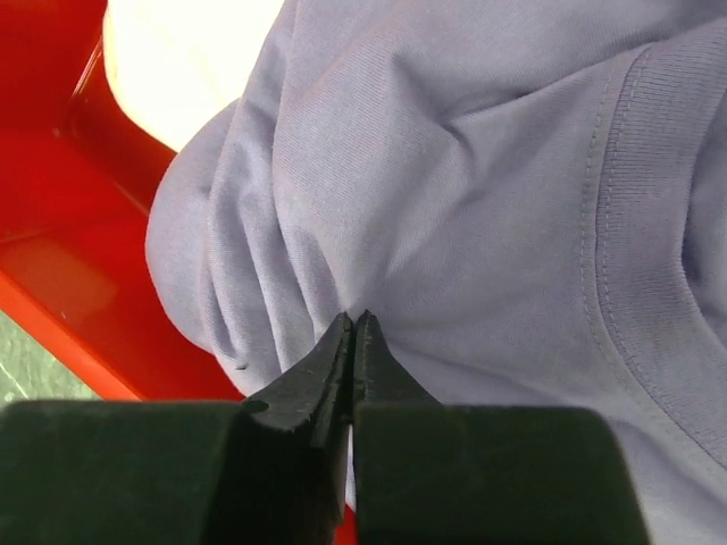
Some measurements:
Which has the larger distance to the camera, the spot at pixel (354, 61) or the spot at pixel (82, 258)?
spot at pixel (82, 258)
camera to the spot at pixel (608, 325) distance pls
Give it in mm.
118
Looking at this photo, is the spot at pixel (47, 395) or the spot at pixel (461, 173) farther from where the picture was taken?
spot at pixel (47, 395)
